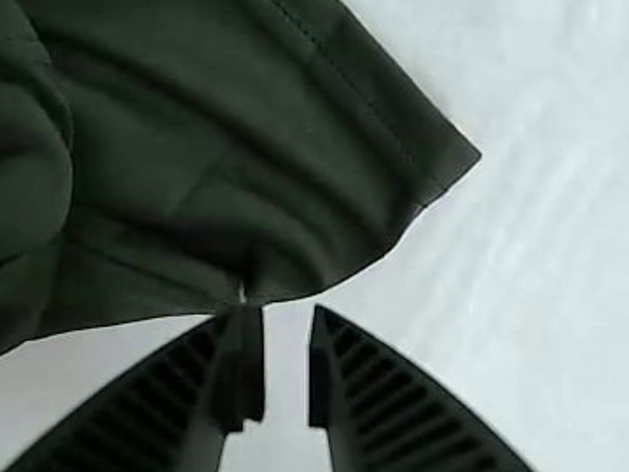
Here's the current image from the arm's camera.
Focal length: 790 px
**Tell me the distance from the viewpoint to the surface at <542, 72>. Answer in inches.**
Around 7.7in.

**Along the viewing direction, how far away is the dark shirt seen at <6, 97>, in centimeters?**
Around 16.3cm.

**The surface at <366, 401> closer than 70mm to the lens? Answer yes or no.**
No.

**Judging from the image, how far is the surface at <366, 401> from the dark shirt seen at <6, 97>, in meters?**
Around 0.104m.

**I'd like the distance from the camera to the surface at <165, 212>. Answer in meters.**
Around 0.193m.

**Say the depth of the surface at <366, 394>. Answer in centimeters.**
Around 10.9cm.

